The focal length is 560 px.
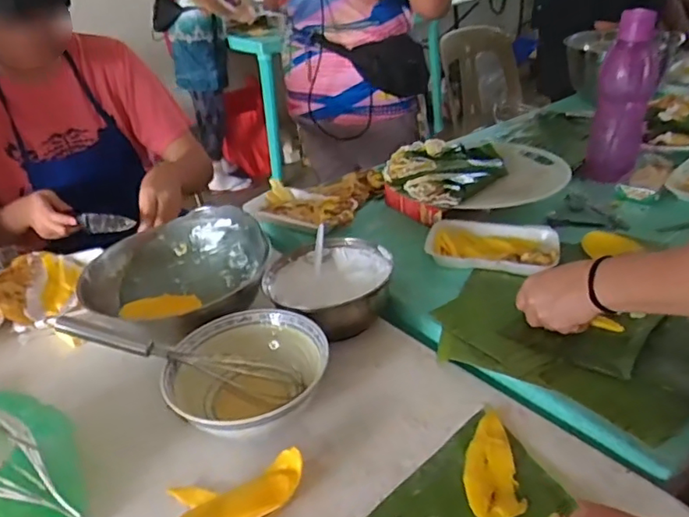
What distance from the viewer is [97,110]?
3.827 feet

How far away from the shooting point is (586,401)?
55.4 centimetres

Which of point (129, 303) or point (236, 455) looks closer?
point (236, 455)

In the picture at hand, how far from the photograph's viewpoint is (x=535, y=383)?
22.96 inches

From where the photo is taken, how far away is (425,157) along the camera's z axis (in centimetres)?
102.4

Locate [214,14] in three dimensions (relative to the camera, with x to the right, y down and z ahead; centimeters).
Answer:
(-59.9, -112.5, 263.2)

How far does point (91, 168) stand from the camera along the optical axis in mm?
1154

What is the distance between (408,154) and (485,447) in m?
0.63

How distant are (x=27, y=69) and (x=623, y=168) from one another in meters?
1.11

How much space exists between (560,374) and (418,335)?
177 millimetres

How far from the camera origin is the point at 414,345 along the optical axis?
2.221ft

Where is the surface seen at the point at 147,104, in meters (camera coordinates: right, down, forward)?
(-0.411, -0.320, 1.188)

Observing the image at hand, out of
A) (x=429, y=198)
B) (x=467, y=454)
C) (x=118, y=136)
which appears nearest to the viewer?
(x=467, y=454)

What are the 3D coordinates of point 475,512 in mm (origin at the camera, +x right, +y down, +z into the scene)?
(110, 215, 471)

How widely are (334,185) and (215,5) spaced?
1.98 metres

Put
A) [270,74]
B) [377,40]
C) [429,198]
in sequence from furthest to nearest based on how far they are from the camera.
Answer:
[270,74] > [377,40] > [429,198]

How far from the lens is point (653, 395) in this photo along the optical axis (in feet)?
1.81

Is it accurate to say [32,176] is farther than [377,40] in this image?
No

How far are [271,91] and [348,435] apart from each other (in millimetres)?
2465

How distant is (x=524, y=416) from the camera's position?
0.56m

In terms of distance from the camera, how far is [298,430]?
0.58m

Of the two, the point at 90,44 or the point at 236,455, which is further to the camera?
the point at 90,44

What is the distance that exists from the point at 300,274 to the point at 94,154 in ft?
2.06
